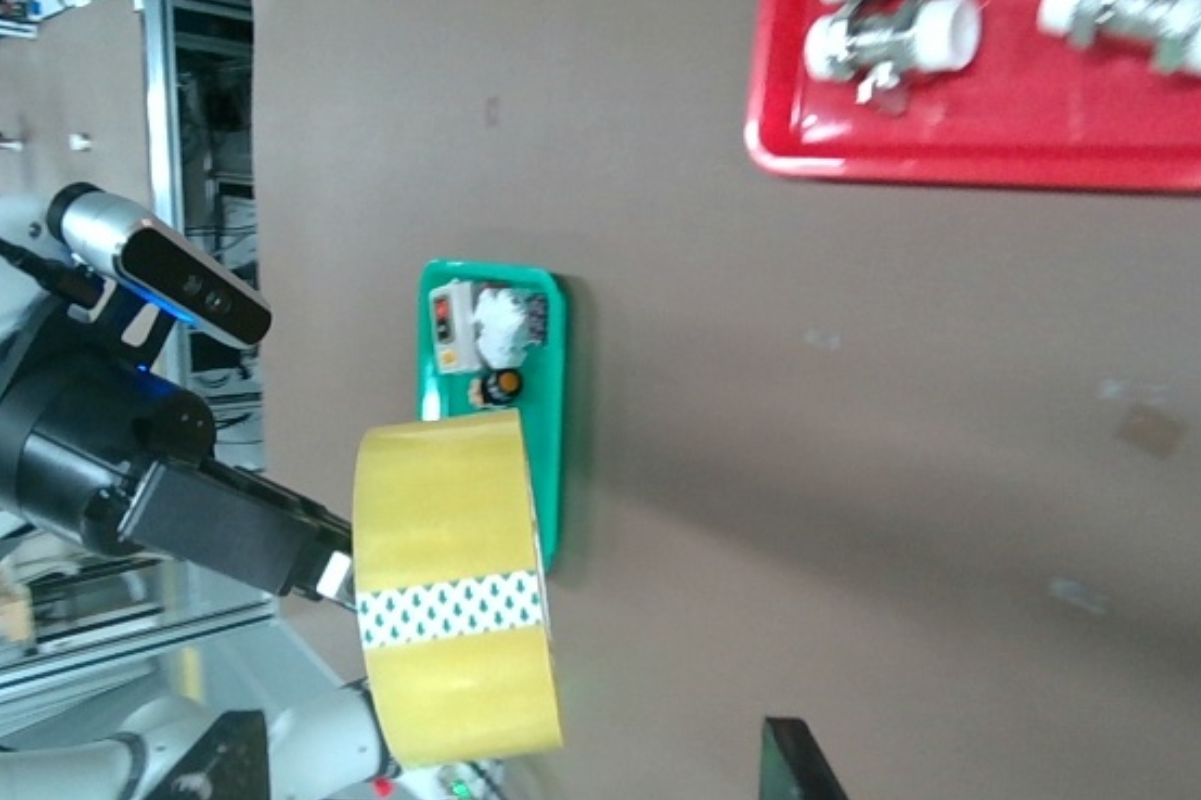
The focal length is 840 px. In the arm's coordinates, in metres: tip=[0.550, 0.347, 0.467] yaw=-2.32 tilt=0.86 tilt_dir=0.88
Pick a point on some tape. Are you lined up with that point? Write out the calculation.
Tape: pixel (447, 551)
Where the gripper would land if lowered straight down: (1189, 438)
Gap right in the picture ≈ -0.077 m
Gap up in the picture ≈ 0.013 m (as if seen from straight overhead; perspective puts the point's pixel below the landing spot)
Picture right, in the arm's axes = (cos(yaw), sin(yaw)) = (cos(-2.32), sin(-2.32)) = (-0.681, -0.732)
Picture up, in the arm's axes = (-sin(yaw), cos(yaw)) = (0.732, -0.681)
Move = gap right × picture right + gap up × picture up = -0.077 × (-0.681, -0.732) + 0.013 × (0.732, -0.681) = (0.062, 0.048) m
New position = tip + move = (0.550, 0.347) + (0.062, 0.048) = (0.612, 0.395) m
Length of the move = √(0.062² + 0.048²) = 0.078 m
Lined up (within 0.02 m)? 0.078 ≥ 0.02, so no
